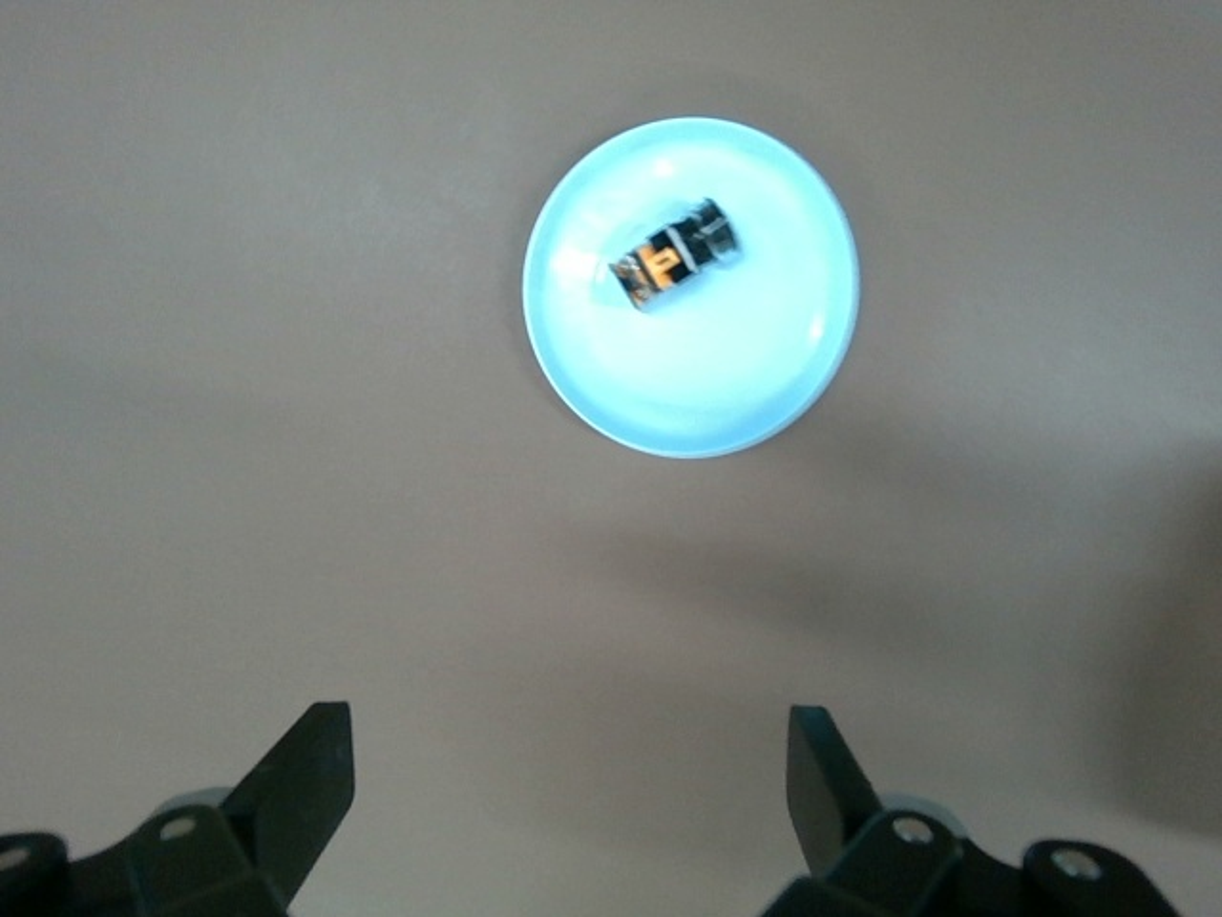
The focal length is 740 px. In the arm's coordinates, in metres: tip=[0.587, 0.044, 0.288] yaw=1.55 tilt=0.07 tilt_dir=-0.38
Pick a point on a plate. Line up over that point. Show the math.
Plate: at (736, 373)
Spot straight below the gripper: (613, 491)
Offset right in the picture: about 0.074 m
Offset up in the picture: about 0.072 m
Picture right, in the arm's axes = (cos(yaw), sin(yaw)) = (cos(1.55), sin(1.55)) = (0.021, 1.000)
Picture up, in the arm's axes = (-sin(yaw), cos(yaw)) = (-1.000, 0.021)
Move = offset right * picture right + offset up * picture up = 0.074 * (0.021, 1.000) + 0.072 * (-1.000, 0.021) = (-0.070, 0.076) m
New position = tip + move = (0.587, 0.044) + (-0.070, 0.076) = (0.517, 0.120) m
Distance to move = sqrt((-0.070)^2 + 0.076^2) = 0.103 m
Already lined up (within 0.02 m)? 0.103 >= 0.02, so no
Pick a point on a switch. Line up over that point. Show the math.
Switch: at (673, 258)
Spot straight below the gripper: (613, 491)
Offset right in the picture: about 0.036 m
Offset up in the picture: about 0.134 m
Picture right, in the arm's axes = (cos(yaw), sin(yaw)) = (cos(1.55), sin(1.55)) = (0.021, 1.000)
Picture up, in the arm's axes = (-sin(yaw), cos(yaw)) = (-1.000, 0.021)
Move = offset right * picture right + offset up * picture up = 0.036 * (0.021, 1.000) + 0.134 * (-1.000, 0.021) = (-0.133, 0.039) m
New position = tip + move = (0.587, 0.044) + (-0.133, 0.039) = (0.454, 0.083) m
Distance to move = sqrt((-0.133)^2 + 0.039^2) = 0.139 m
Already lined up (within 0.02 m)? 0.139 >= 0.02, so no
